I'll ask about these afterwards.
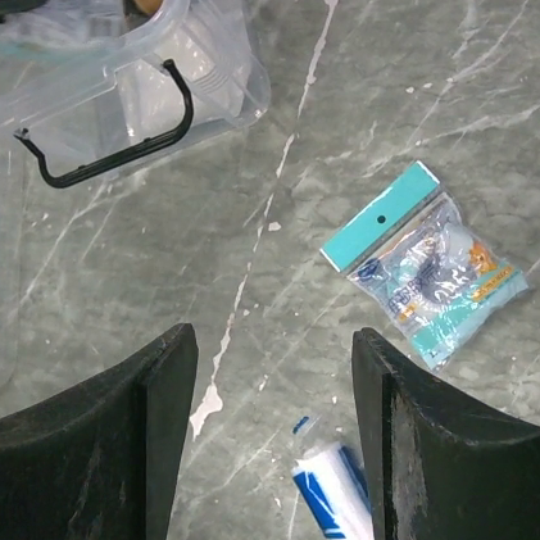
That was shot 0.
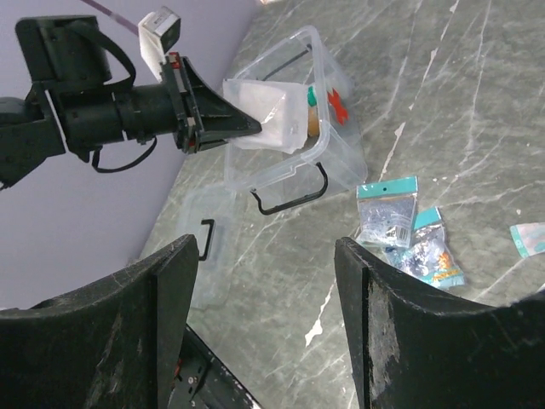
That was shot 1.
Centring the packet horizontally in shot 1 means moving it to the left.
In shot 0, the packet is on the right.
